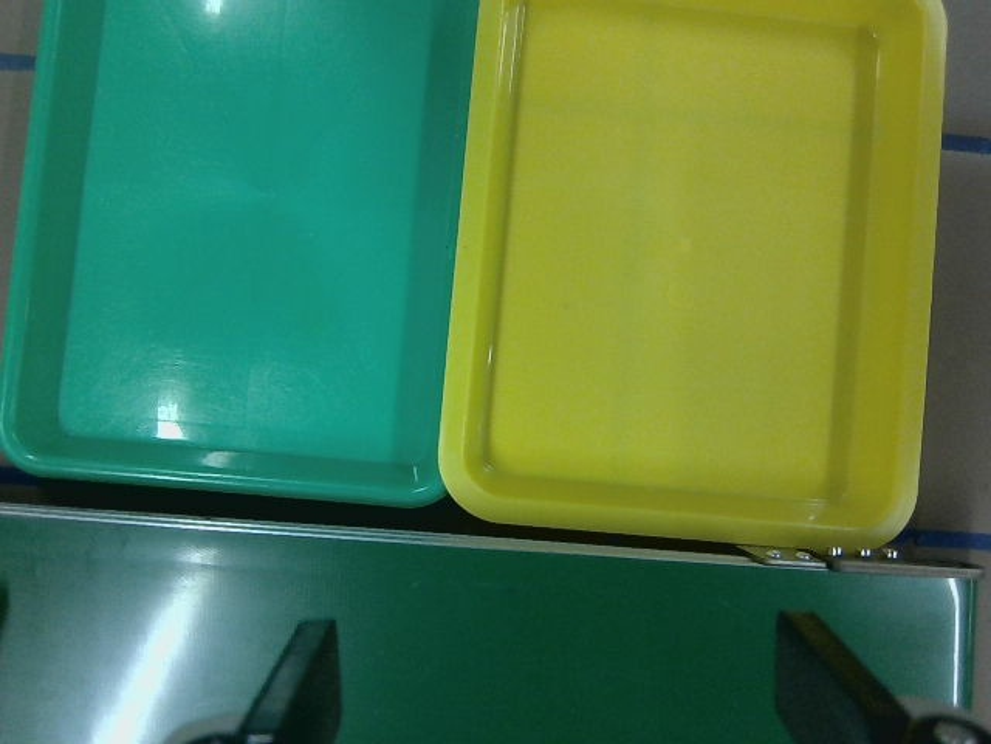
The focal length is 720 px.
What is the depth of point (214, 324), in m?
0.411
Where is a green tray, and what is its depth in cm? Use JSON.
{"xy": [236, 256], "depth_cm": 41.2}
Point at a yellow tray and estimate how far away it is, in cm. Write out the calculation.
Pixel: (689, 321)
Endpoints: (458, 246), (931, 277)
Apparent size = sqrt((931 - 458)^2 + (277 - 246)^2) = 474 px
Real size: about 25.9 cm
Depth = focal length * real size / apparent size = 720 * 25.9 / 474 = 39.3 cm
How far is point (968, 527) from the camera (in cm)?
42.2
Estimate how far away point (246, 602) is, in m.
0.342
